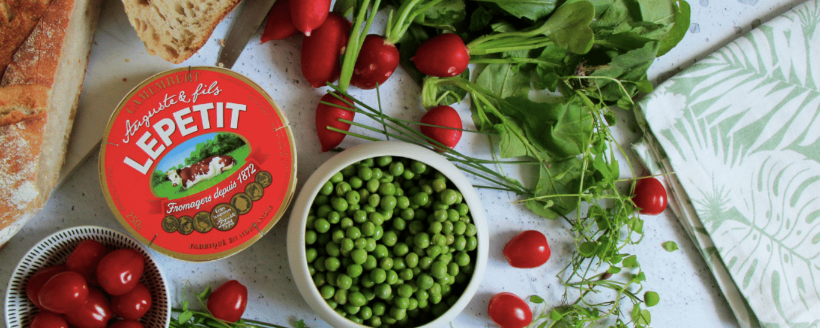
how long the red radish located at [325, 51] is, in centimetres? Answer in JSON.
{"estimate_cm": 4.3}

Could you tell me the width of the red radish located at [325, 51], in centimetres? Answer in JSON.
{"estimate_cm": 2.4}

Give me the width of the cherry tomato located at [527, 249], please. Measure in centimetres. Answer in JSON.
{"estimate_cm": 2.2}

